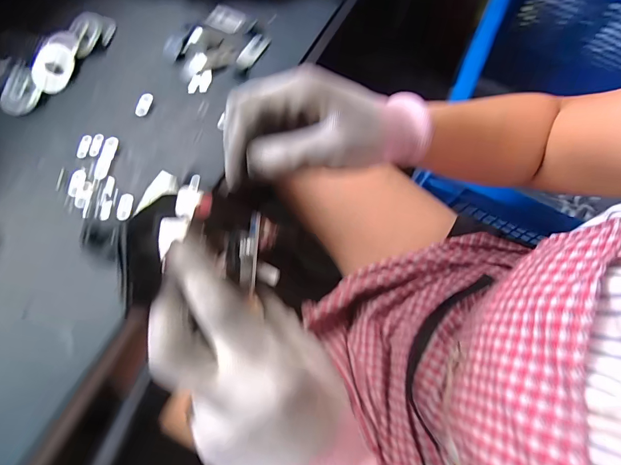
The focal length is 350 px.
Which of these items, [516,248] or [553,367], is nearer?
[553,367]

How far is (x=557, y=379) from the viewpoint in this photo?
194 millimetres

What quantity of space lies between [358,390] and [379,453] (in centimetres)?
6.0

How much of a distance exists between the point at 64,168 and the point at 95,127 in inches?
2.14

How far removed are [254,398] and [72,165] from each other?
1.069 feet

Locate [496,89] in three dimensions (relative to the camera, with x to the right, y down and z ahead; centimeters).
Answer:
(45.6, -35.1, 86.9)

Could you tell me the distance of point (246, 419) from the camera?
15.3 centimetres

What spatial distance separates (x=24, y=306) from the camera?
31.8 centimetres

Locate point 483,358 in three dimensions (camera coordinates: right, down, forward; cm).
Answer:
(12.3, 8.9, 25.2)

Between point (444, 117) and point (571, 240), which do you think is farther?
point (444, 117)

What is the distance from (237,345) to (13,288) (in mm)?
285

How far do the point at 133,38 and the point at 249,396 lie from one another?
0.45m

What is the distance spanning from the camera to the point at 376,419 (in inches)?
14.15

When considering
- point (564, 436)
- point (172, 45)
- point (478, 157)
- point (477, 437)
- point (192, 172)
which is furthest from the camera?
point (172, 45)

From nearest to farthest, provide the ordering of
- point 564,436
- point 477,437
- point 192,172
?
1. point 564,436
2. point 477,437
3. point 192,172

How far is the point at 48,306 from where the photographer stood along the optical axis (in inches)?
12.87

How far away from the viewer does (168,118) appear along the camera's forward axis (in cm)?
38.8

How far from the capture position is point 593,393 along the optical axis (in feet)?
0.58

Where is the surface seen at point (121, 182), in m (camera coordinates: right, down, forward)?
(-0.186, -0.050, 0.349)

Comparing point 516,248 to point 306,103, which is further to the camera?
point 516,248

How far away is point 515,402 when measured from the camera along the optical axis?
0.684ft

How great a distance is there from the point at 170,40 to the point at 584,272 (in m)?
0.47

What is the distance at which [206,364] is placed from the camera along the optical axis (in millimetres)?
152
